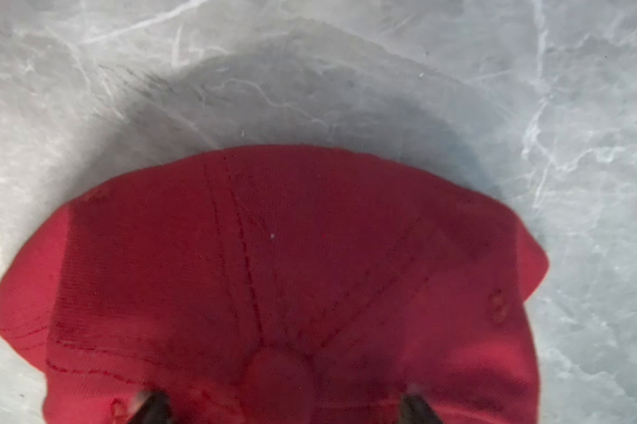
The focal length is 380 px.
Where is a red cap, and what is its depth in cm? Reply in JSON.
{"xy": [282, 283], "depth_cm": 8.9}
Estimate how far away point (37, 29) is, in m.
0.13
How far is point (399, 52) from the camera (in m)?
0.14
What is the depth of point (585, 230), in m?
0.17
